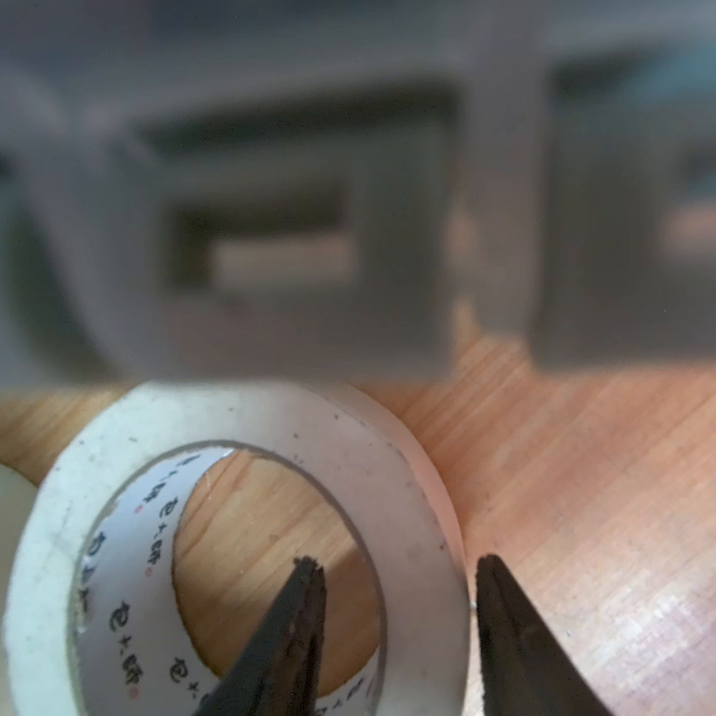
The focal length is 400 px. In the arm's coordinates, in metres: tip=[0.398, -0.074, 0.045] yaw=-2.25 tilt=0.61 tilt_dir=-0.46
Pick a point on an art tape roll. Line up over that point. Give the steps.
Art tape roll: at (234, 414)
Spot straight below the gripper: (400, 578)
Offset right in the picture ≈ -0.042 m
Offset up in the picture ≈ 0.036 m
Picture right, in the arm's axes = (cos(yaw), sin(yaw)) = (cos(-2.25), sin(-2.25)) = (-0.628, -0.778)
Picture up, in the arm's axes = (-sin(yaw), cos(yaw)) = (0.778, -0.628)
Move = offset right × picture right + offset up × picture up = -0.042 × (-0.628, -0.778) + 0.036 × (0.778, -0.628) = (0.054, 0.010) m
Target = tip + move = (0.398, -0.074) + (0.054, 0.010) = (0.452, -0.064) m
Length of the move = √(0.054² + 0.010²) = 0.055 m
Already lined up (within 0.02 m)? 0.055 ≥ 0.02, so no
